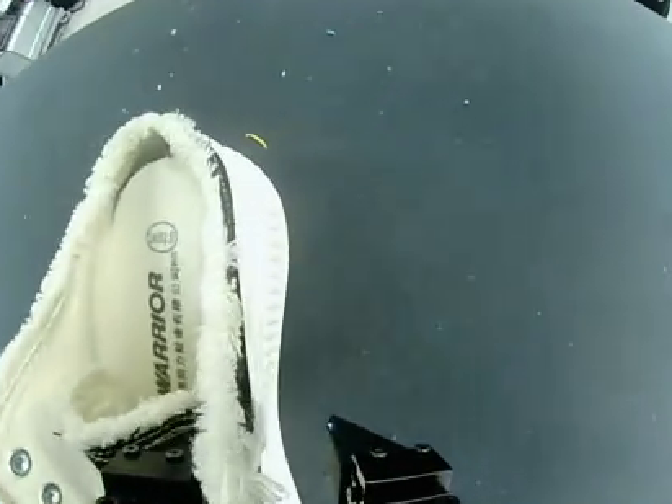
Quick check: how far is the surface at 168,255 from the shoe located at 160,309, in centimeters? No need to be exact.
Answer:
Roughly 2 cm.
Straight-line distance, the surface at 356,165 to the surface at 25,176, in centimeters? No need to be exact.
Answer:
Roughly 23 cm.
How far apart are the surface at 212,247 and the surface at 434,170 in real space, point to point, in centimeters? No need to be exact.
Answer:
Roughly 10 cm.
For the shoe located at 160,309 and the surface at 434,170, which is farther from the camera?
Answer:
The surface at 434,170.
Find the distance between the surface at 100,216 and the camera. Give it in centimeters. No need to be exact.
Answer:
Roughly 10 cm.
